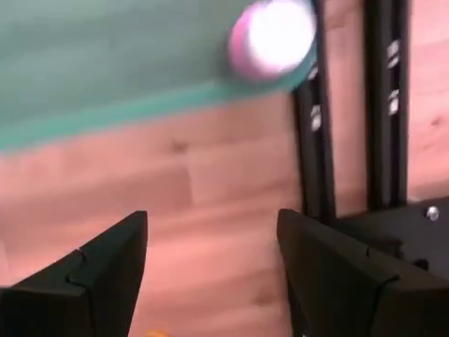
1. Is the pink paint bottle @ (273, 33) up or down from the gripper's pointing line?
up
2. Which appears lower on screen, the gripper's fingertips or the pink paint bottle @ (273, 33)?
the gripper's fingertips
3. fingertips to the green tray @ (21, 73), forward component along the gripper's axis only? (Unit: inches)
roughly 5.3in
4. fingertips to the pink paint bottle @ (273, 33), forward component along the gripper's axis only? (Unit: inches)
roughly 1.5in
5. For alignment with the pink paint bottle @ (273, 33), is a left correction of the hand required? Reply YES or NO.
NO
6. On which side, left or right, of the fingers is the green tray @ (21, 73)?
left
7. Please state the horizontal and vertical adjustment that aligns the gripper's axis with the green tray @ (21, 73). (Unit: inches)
left 5.2in and up 1.7in
